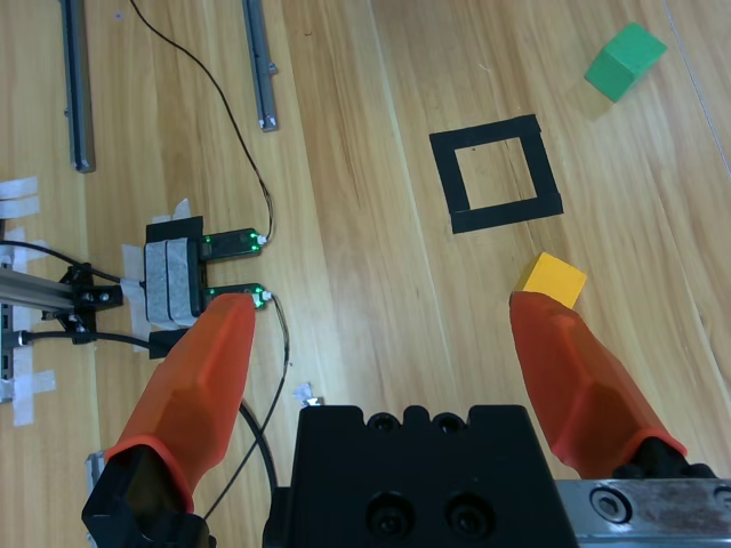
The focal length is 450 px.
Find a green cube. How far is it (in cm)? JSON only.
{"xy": [624, 63], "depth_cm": 38.5}
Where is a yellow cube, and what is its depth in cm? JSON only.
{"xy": [554, 280], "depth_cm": 35.5}
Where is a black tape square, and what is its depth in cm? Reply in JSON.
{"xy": [493, 134], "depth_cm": 42.3}
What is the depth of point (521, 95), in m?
0.429
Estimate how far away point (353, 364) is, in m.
0.391
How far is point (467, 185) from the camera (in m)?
0.415
